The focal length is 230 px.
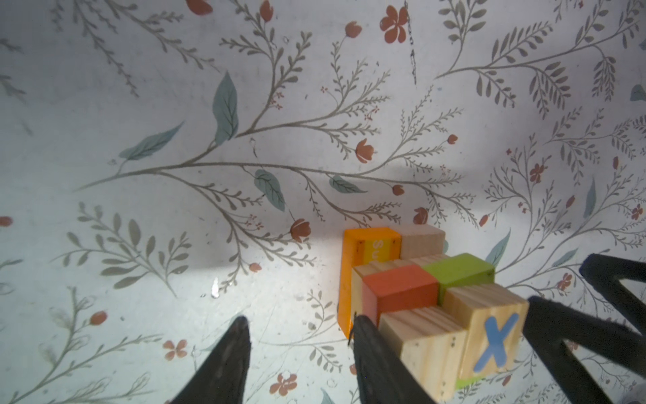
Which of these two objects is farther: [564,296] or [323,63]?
[564,296]

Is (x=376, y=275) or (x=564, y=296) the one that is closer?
(x=376, y=275)

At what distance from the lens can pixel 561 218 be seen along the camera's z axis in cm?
17.6

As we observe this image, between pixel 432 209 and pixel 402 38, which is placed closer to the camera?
pixel 402 38

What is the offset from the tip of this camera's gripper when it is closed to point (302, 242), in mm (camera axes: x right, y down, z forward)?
(0, -28, 33)

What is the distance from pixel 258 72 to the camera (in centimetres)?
10.5

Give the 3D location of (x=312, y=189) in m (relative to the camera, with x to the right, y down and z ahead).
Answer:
(0.004, -0.005, 0.122)

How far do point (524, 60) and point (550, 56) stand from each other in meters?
0.02

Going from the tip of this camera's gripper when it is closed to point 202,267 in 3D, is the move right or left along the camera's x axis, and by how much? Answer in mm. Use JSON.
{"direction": "left", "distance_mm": 51}

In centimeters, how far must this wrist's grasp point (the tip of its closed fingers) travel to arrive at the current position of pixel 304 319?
4.6

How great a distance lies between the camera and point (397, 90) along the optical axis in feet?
0.40

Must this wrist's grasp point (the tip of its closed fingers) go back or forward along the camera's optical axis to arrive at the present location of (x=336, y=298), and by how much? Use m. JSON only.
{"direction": "forward", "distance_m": 0.046}

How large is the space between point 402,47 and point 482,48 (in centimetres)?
5.3

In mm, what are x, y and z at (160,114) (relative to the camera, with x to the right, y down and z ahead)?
(-62, -34, 99)

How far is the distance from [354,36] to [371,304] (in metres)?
0.12

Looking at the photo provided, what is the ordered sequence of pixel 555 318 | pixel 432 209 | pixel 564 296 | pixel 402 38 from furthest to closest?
pixel 564 296 > pixel 432 209 > pixel 402 38 > pixel 555 318

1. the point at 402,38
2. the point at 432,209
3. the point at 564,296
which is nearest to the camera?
the point at 402,38

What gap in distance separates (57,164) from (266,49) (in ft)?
0.32

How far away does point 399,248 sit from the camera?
12.6 cm

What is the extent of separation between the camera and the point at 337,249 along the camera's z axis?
133 millimetres

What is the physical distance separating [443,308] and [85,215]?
0.16 metres

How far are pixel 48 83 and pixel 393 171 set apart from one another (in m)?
0.16

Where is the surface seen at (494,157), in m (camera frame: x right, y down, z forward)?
(0.125, -0.026, 0.149)

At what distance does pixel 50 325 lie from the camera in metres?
0.10

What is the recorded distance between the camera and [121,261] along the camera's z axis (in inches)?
4.18

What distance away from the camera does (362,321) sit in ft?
0.29

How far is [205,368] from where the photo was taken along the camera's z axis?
6.7cm
